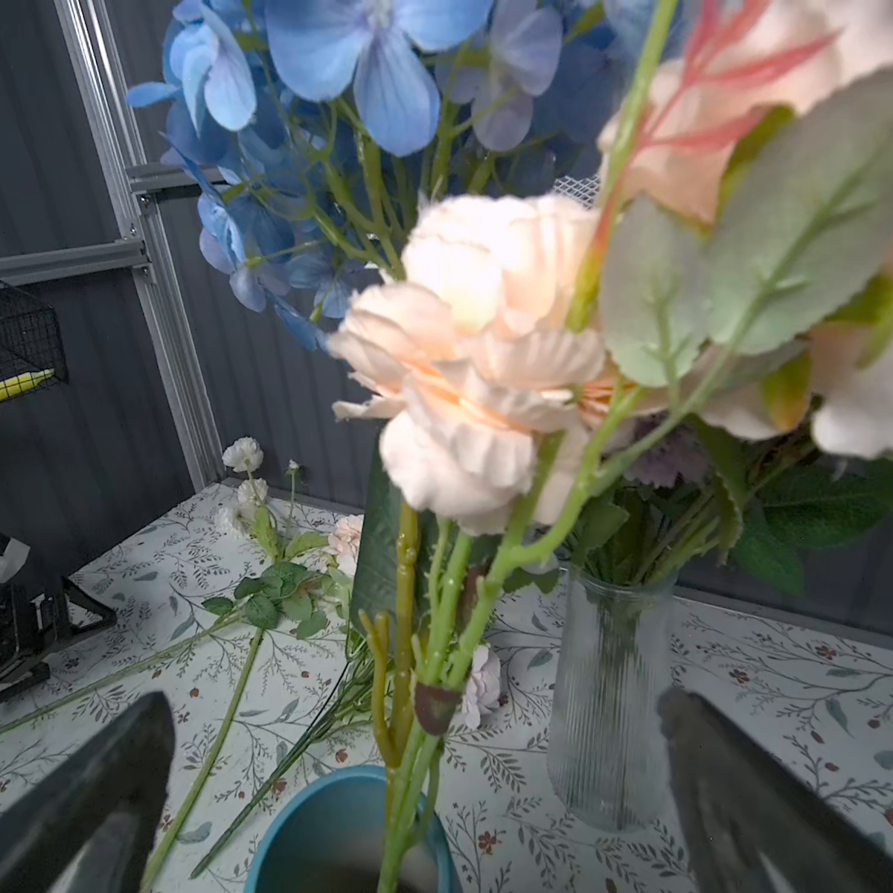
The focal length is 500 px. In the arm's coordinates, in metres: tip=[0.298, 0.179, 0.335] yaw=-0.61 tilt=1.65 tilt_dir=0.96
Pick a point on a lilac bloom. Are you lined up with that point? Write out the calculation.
Lilac bloom: at (337, 42)
Spot straight below the gripper: below the image
Gap right in the image ≈ -0.012 m
Gap up in the image ≈ 0.065 m
Image right, in the arm's axes = (cos(yaw), sin(yaw)) = (cos(-0.61), sin(-0.61)) = (0.820, -0.573)
Image up, in the arm's axes = (-sin(yaw), cos(yaw)) = (0.573, 0.820)
Move = gap right · image right + gap up · image up = -0.012 · (0.820, -0.573) + 0.065 · (0.573, 0.820) = (0.027, 0.060) m
Target = tip + move = (0.298, 0.179) + (0.027, 0.060) = (0.325, 0.239) m
Length of the move = √(0.027² + 0.060²) = 0.066 m
Lined up (within 0.02 m)? 0.066 ≥ 0.02, so no
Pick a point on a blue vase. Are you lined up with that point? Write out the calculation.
Blue vase: at (322, 845)
Spot straight below the gripper: below the image
Gap right in the image ≈ -0.051 m
Gap up in the image ≈ 0.057 m
Image right, in the arm's axes = (cos(yaw), sin(yaw)) = (cos(-0.61), sin(-0.61)) = (0.820, -0.573)
Image up, in the arm's axes = (-sin(yaw), cos(yaw)) = (0.573, 0.820)
Move = gap right · image right + gap up · image up = -0.051 · (0.820, -0.573) + 0.057 · (0.573, 0.820) = (-0.009, 0.076) m
Target = tip + move = (0.298, 0.179) + (-0.009, 0.076) = (0.289, 0.255) m
Length of the move = √((-0.009)² + 0.076²) = 0.077 m
Lined up (within 0.02 m)? 0.077 ≥ 0.02, so no
